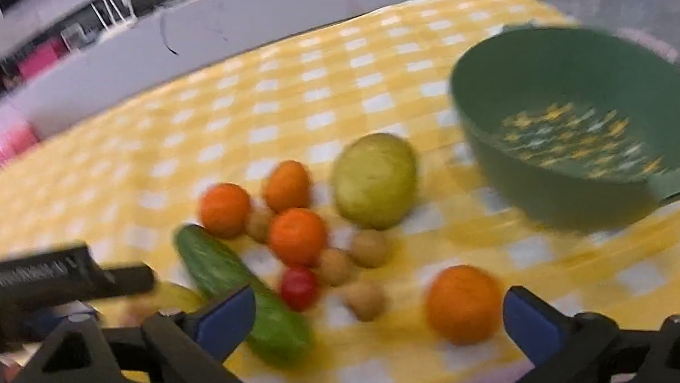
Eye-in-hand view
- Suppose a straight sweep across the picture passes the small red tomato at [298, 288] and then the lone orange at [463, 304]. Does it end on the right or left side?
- Right
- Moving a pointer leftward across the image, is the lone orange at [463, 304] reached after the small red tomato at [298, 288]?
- No
